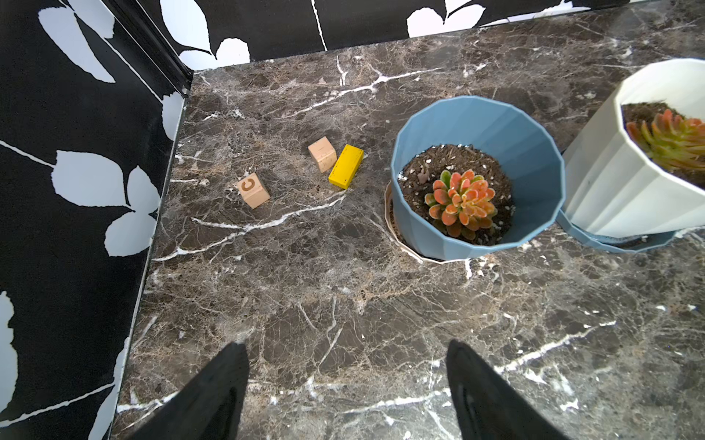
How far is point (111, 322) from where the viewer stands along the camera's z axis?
0.333 m

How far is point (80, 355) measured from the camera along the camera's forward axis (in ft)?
0.972

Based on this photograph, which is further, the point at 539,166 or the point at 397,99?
the point at 397,99

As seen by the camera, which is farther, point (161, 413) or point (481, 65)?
point (481, 65)

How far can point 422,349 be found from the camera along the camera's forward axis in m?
0.271

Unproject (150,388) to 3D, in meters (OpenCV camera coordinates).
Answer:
(-0.227, 0.190, 0.286)

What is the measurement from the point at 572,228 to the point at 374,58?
38.0 centimetres

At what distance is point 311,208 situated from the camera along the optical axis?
34.7 centimetres

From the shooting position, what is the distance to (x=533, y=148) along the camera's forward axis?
22.1 centimetres

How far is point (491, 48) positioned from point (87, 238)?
65.7 centimetres

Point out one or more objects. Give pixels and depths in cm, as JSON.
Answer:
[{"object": "yellow block", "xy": [346, 166], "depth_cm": 34.8}]

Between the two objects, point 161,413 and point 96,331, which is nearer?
point 161,413

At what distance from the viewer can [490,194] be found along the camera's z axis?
0.230 metres

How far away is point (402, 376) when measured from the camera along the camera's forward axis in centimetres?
26.4

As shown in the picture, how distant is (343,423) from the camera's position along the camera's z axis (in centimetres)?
25.4

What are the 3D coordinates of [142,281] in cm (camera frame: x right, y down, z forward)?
(-30.9, 9.7, 37.5)

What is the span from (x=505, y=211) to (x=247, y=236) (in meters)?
0.313

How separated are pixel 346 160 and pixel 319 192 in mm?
58
